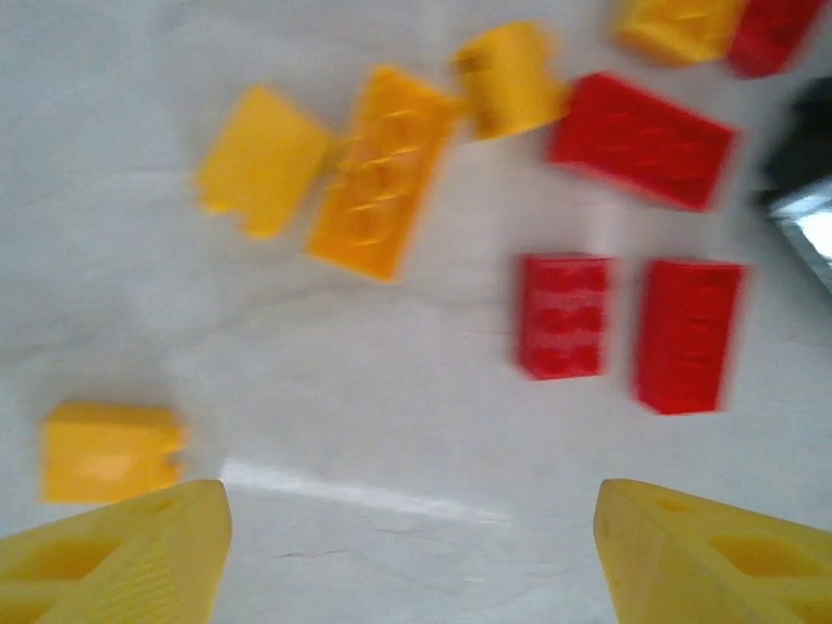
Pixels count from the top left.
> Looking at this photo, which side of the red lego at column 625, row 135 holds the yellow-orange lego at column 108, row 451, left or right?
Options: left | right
left
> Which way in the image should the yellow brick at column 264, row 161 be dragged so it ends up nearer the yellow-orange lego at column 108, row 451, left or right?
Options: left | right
left
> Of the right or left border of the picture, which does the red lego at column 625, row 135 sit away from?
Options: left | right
left
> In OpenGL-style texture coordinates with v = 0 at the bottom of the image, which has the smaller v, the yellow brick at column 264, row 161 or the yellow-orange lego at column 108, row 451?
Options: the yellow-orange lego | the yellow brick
the yellow-orange lego
